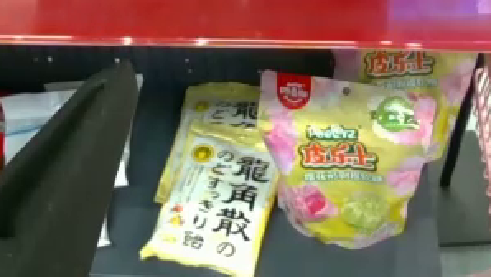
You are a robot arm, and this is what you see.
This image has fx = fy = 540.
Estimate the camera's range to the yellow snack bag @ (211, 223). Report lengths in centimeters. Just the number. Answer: 61.5
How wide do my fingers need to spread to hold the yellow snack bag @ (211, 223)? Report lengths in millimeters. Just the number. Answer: 117
